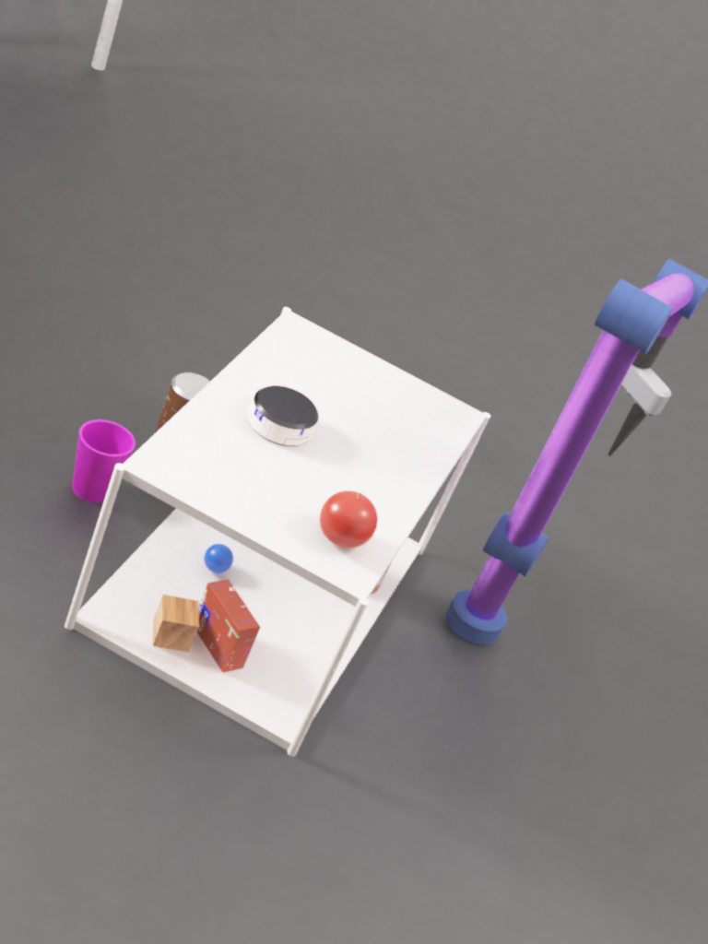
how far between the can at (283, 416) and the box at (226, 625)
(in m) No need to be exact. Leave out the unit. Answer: 0.3
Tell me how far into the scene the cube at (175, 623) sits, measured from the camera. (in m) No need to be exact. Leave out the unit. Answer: 1.8
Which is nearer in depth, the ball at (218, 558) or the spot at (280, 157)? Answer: ball at (218, 558)
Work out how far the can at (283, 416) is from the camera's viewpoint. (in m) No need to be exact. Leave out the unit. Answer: 1.8
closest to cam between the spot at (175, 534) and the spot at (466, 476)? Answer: spot at (175, 534)
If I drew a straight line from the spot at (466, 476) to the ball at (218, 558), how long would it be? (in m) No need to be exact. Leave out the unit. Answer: 0.6
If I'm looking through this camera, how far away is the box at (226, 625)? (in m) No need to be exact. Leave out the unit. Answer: 1.8
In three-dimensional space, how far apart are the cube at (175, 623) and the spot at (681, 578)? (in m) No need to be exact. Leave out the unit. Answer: 0.9
